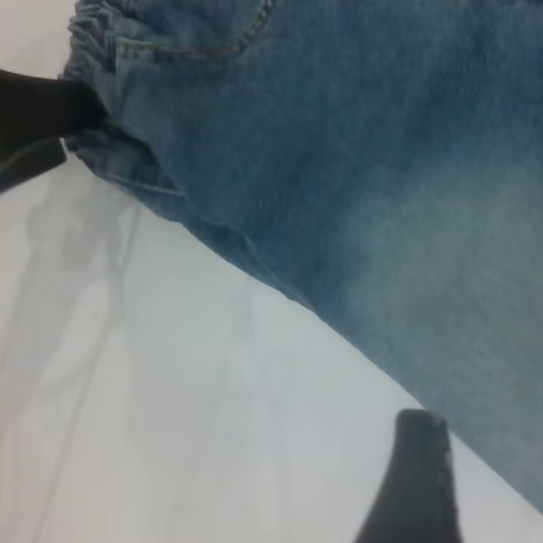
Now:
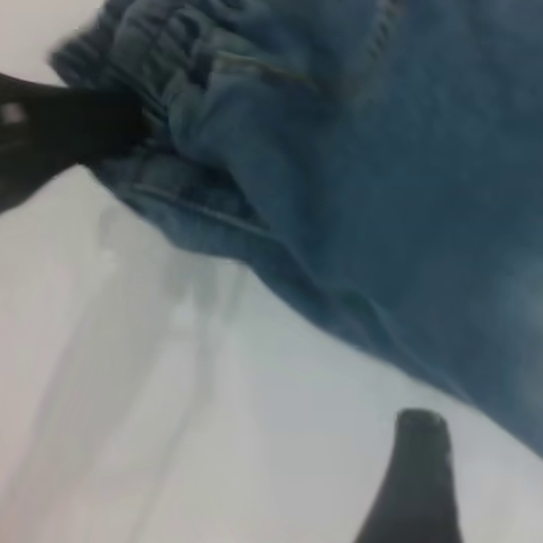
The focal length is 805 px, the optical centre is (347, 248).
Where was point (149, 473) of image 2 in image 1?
[101, 416]
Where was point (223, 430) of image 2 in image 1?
[162, 376]
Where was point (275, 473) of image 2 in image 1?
[203, 410]
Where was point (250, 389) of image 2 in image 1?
[184, 338]
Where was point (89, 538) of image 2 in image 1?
[52, 476]
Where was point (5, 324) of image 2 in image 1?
out of view
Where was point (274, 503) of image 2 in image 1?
[202, 437]
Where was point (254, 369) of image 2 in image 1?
[187, 320]
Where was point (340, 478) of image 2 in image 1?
[254, 411]
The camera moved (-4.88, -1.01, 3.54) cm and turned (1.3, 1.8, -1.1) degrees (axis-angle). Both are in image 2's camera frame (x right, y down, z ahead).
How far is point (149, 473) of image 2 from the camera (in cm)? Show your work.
Match in image 1: (101, 416)
Lens distortion: small
With the camera's turn undone = (101, 416) rotated by (-1.3, -1.8, 1.1) degrees = (68, 432)
Disparity in x = 68 - 149 = -81 px
Pixels from centre = 68 - 347 = -279 px
Depth = (focal length * move right - pixels from centre * move ahead) / disparity = (805 * (-4.88) - (-279) * 3.54) / (-81) = (-3928.4 - (-987.66)) / (-81) = -2940.74 / (-81) = 36.3 cm
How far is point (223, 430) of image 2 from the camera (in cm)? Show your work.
Match in image 1: (162, 376)
Lens distortion: small
With the camera's turn undone = (162, 376) rotated by (-1.3, -1.8, 1.1) degrees = (132, 392)
Disparity in x = 132 - 223 = -91 px
Pixels from centre = 132 - 347 = -215 px
Depth = (focal length * move right - pixels from centre * move ahead) / disparity = (805 * (-4.88) - (-215) * 3.54) / (-91) = (-3928.4 - (-761.1)) / (-91) = -3167.3 / (-91) = 34.8 cm
